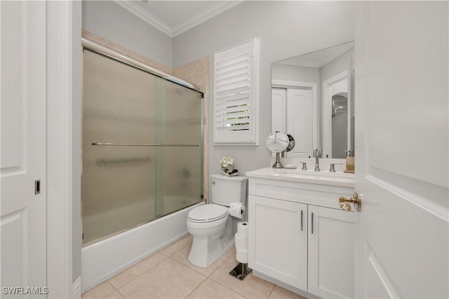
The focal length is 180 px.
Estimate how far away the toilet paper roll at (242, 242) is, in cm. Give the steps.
Opposite edges: (238, 233), (238, 248)
Actual size ≈ 12.5 cm
Apparent size = 248 - 233 = 15 px
Depth = focal length × actual size / apparent size = 180 × 12.5 / 15 = 150.0 cm
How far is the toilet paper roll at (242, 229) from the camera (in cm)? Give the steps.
Opposite edges: (242, 222), (242, 237)
Actual size ≈ 13.5 cm
Apparent size = 237 - 222 = 15 px
Depth = focal length × actual size / apparent size = 180 × 13.5 / 15 = 162.0 cm
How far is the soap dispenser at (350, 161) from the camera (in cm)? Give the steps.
Opposite edges: (351, 150), (349, 172)
Actual size ≈ 17.7 cm
Apparent size = √((351 - 349)² + (172 - 150)²) = 22 px
Depth = focal length × actual size / apparent size = 180 × 17.7 / 22 = 144.8 cm
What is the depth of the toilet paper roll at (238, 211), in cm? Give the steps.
Opposite edges: (228, 210), (245, 210)
Actual size ≈ 16.6 cm
Apparent size = 245 - 228 = 17 px
Depth = focal length × actual size / apparent size = 180 × 16.6 / 17 = 175.8 cm
